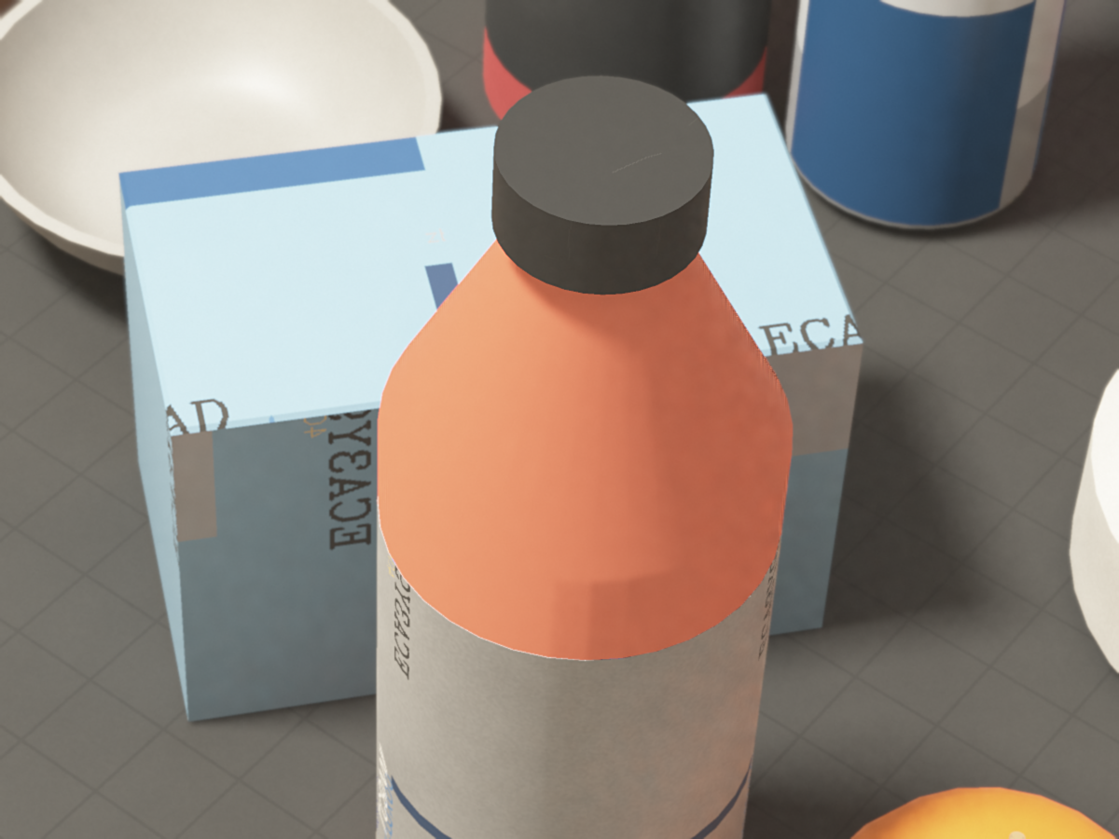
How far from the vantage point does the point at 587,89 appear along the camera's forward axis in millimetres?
482

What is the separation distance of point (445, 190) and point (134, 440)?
0.10 meters

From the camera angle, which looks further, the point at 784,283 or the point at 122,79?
the point at 122,79

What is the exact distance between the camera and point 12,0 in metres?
1.25

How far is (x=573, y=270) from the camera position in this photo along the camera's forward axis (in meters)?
0.47

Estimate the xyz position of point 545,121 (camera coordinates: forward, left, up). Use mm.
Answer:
(477, 2, 41)

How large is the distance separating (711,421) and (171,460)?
12.4 centimetres

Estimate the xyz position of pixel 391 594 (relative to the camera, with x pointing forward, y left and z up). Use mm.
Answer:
(524, 25, -26)

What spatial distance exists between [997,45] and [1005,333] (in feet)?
0.20

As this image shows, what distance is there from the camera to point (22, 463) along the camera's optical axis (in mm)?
671

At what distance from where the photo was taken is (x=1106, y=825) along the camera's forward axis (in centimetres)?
62.2

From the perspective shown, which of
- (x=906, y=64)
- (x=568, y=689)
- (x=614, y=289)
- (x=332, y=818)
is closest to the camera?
(x=614, y=289)

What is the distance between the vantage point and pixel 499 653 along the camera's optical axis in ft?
1.67

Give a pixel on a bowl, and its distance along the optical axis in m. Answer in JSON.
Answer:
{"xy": [189, 96], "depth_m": 0.738}

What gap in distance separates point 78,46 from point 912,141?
0.17 m

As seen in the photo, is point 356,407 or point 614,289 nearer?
point 614,289

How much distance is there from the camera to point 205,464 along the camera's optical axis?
581mm

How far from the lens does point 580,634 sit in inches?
19.74
